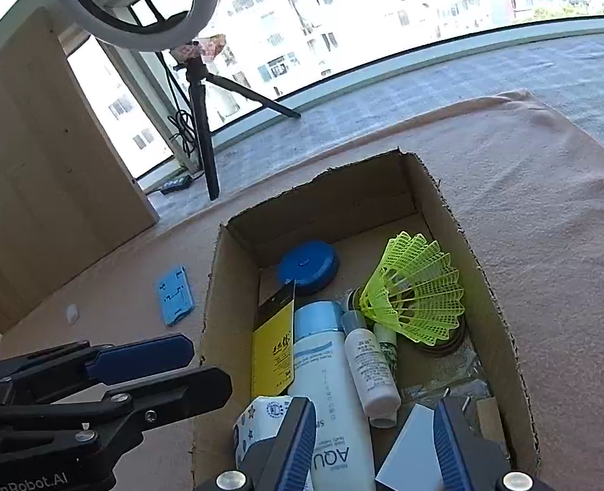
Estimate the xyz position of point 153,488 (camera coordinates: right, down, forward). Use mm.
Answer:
(-128, 183, 247)

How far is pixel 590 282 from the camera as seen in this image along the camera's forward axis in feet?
0.667

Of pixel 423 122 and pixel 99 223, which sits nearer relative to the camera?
pixel 423 122

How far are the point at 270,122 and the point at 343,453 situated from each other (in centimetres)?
54.1

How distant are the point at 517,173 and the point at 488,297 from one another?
0.619 feet

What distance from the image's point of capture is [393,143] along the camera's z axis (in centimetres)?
41.4

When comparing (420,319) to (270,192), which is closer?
(420,319)

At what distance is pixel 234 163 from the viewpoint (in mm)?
571

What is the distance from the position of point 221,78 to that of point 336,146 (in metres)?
0.199

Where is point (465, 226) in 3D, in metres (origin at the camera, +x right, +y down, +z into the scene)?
(0.127, -0.018, 0.286)

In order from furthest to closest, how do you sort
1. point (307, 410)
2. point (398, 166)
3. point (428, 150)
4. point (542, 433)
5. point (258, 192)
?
point (258, 192) > point (428, 150) > point (398, 166) > point (542, 433) > point (307, 410)

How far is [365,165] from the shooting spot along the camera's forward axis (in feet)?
0.957

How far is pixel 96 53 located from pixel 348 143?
1.490 ft

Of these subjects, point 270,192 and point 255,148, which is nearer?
point 270,192

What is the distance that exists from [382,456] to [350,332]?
0.248 ft

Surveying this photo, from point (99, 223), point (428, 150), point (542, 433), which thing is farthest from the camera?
point (99, 223)

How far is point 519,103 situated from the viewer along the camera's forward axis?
14.65 inches

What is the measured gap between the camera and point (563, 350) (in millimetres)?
184

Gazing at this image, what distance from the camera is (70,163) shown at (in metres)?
0.502

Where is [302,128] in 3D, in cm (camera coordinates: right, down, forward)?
(-0.4, -17.1, 55.0)

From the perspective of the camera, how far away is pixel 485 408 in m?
0.168

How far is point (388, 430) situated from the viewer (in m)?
0.196

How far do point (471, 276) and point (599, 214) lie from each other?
0.148 meters
